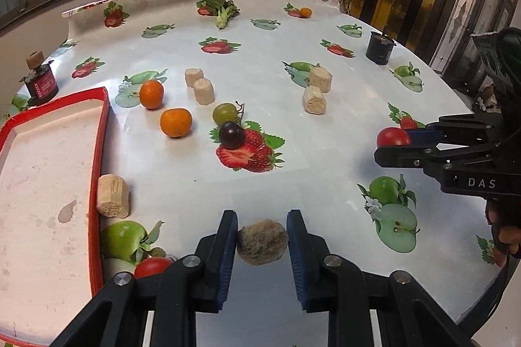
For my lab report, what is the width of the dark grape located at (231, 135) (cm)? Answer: approx. 2.6 centimetres
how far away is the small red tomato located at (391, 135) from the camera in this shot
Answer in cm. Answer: approx. 18.2 centimetres
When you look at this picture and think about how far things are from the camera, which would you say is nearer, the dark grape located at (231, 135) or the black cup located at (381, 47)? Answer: the dark grape
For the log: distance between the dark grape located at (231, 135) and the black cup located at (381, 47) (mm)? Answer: approx. 422 millimetres
